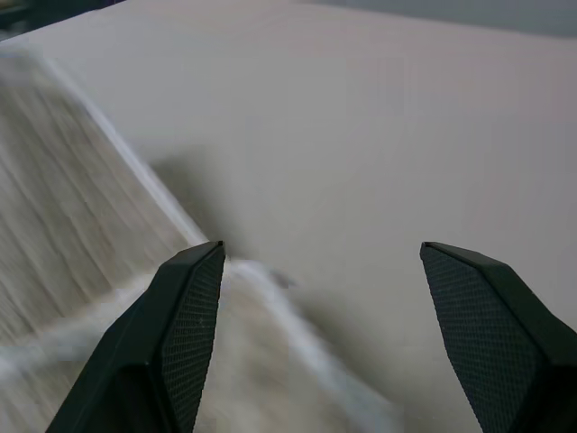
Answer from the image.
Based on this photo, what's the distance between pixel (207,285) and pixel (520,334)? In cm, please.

Approximately 6.4 centimetres.

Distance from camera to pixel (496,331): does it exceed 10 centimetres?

no

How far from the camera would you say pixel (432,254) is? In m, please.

Maybe 0.096 metres.

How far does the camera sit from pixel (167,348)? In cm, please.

About 6.1 centimetres from the camera.

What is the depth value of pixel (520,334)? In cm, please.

6.2 centimetres.

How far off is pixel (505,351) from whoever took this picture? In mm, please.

I'd say 65 millimetres.

